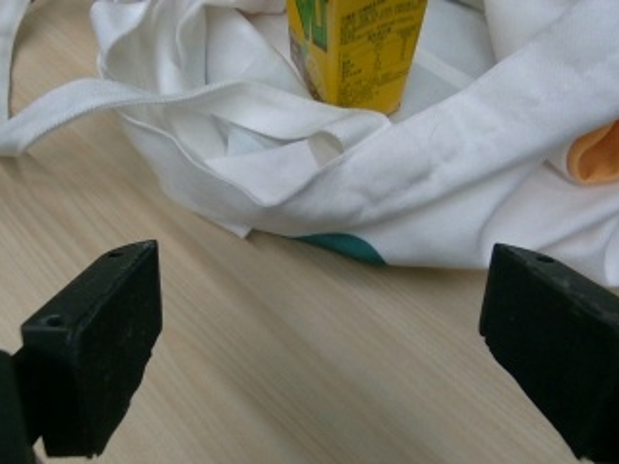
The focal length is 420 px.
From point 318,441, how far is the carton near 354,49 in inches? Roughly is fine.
About 6 inches

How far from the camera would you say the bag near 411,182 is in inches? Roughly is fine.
About 7 inches

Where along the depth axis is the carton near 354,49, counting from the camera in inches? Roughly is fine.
About 7 inches

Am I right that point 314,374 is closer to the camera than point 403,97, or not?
Yes

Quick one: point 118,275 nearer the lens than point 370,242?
Yes

